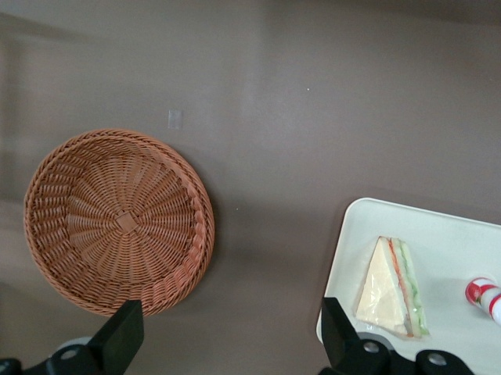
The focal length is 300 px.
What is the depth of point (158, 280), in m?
0.509
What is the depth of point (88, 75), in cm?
48.8
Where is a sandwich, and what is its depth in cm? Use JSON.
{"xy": [391, 284], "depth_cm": 47.0}
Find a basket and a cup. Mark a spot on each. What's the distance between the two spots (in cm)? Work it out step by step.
Basket: pixel (118, 219), depth ≈ 49.7 cm
Cup: pixel (484, 294), depth ≈ 46.5 cm
Difference in the image plane ≈ 58.9 cm
Depth difference = 49.7 − 46.5 = 3.2 cm
Distance = √(difference in the image plane² + depth difference²) = √(58.9² + 3.2²) = 59.0 cm
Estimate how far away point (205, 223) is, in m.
0.450
